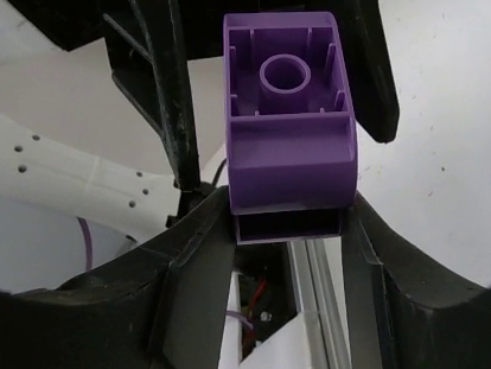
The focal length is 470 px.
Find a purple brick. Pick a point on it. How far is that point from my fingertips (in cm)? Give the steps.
Where the fingertips would meet: at (288, 197), depth ~ 14.9 cm
Purple brick: at (286, 123), depth ~ 11.5 cm
Ahead = object depth - fingertip depth = 11.5 - 14.9 = -3.4 cm
Right of the fingertips ~ 0.1 cm
Down from the fingertips ~ -2.2 cm
Straight-line distance = sqrt(ahead**2 + right**2 + down**2) = sqrt((-3.4)**2 + 0.1**2 + (-2.2)**2) = 4.1 cm
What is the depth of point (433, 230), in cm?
40.0
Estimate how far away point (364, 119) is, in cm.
15.3
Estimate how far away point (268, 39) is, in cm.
13.1
